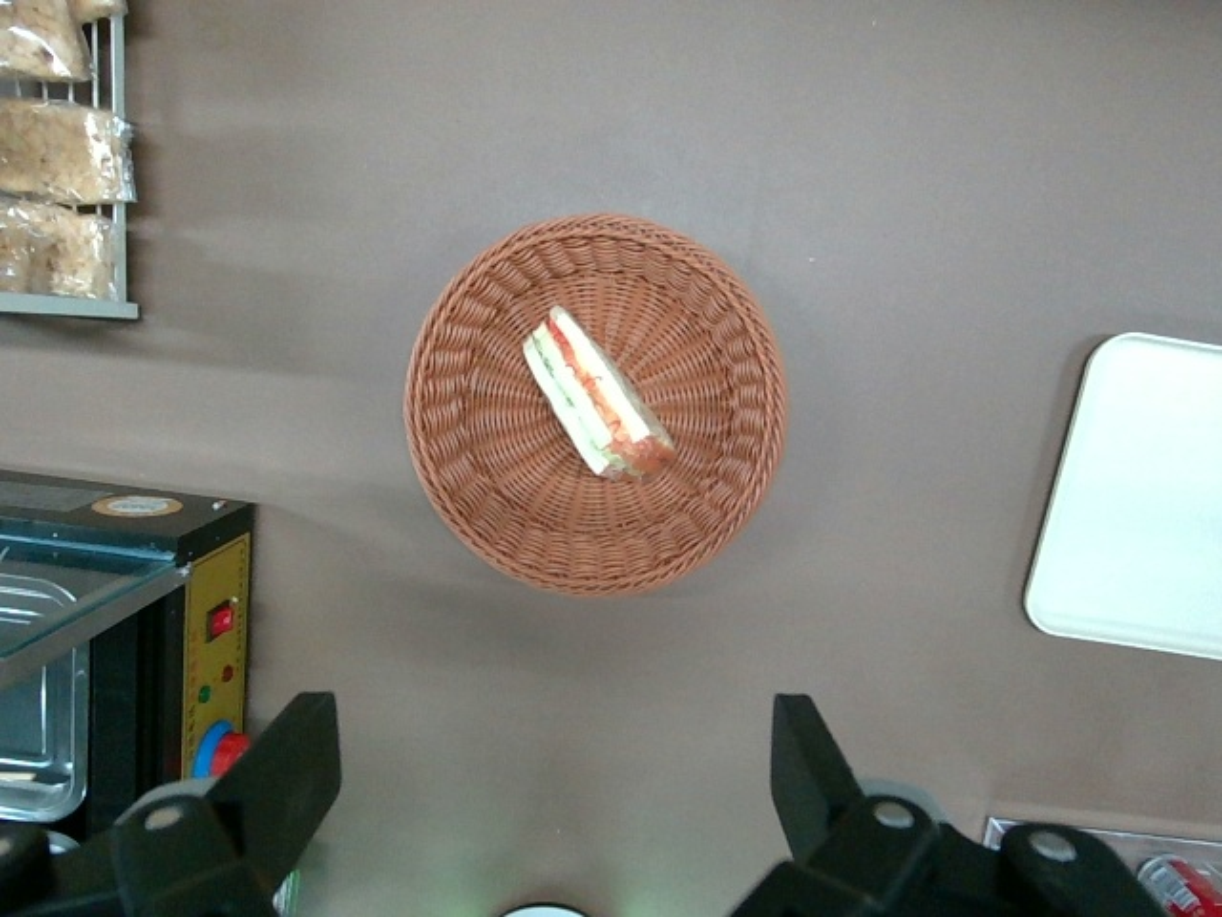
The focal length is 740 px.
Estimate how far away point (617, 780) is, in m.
0.69
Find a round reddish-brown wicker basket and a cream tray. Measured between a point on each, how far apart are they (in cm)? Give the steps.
Round reddish-brown wicker basket: at (480, 480), depth ≈ 61.5 cm
Cream tray: at (1146, 497), depth ≈ 62.9 cm
Gap across the image ≈ 56.6 cm
Depth gap = 62.9 − 61.5 = 1.4 cm
Straight-line distance = √(gap across the image² + depth gap²) = √(56.6² + 1.4²) = 56.6 cm
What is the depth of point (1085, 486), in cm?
62.8
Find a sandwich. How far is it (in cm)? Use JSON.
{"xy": [596, 396], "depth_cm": 52.2}
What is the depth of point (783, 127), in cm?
58.1
